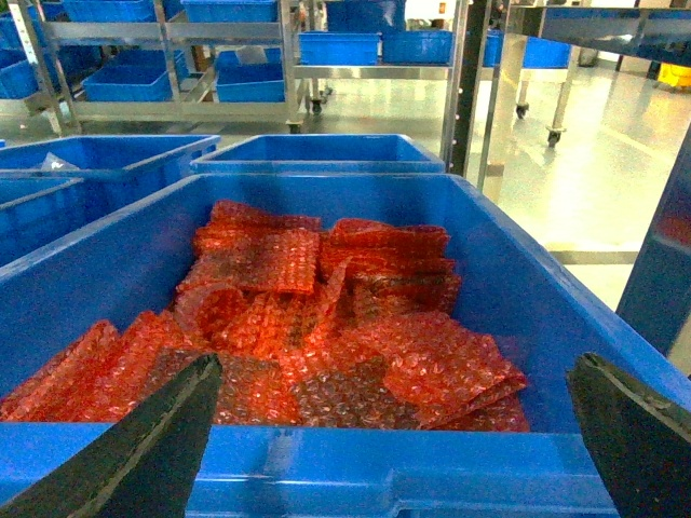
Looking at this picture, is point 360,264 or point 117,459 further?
point 360,264

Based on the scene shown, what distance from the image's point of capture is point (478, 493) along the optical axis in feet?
0.41

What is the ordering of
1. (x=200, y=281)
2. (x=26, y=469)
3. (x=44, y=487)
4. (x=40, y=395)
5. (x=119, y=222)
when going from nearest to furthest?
(x=44, y=487) < (x=26, y=469) < (x=40, y=395) < (x=119, y=222) < (x=200, y=281)

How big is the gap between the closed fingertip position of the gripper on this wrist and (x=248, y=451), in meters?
0.06

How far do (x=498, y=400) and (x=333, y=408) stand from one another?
0.10 meters

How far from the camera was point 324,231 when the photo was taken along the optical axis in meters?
0.55

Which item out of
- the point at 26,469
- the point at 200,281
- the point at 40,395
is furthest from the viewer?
the point at 200,281

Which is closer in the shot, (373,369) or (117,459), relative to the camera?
(117,459)

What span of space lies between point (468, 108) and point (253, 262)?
54.5 cm

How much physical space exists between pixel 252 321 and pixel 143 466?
28.9 cm

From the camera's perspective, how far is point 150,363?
27.0 cm

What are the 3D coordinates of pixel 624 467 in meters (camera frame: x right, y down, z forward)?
(0.053, 0.039, 0.084)

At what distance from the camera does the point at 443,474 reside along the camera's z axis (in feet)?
0.42

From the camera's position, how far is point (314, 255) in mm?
462

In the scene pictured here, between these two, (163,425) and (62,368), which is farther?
(62,368)

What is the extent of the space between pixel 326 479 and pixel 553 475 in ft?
0.22

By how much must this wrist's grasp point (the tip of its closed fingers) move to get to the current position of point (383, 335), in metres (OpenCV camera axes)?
(0.013, 0.026, 0.212)

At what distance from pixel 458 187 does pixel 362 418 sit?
0.33 m

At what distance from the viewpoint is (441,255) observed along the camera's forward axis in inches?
19.69

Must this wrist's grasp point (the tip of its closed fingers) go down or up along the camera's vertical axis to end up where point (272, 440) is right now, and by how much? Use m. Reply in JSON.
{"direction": "down", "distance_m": 0.032}

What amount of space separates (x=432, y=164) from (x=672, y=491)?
0.55 metres

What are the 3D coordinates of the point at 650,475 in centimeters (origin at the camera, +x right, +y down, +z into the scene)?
(5.4, 3.8, 7.8)

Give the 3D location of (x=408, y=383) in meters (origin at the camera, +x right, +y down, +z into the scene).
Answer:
(0.035, 0.074, 0.274)

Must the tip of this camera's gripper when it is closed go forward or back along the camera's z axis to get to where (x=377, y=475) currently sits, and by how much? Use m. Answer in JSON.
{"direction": "forward", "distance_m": 0.024}

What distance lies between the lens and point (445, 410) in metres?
0.26

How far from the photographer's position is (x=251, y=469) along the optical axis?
12.6 centimetres

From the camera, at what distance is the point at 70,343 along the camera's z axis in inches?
11.81
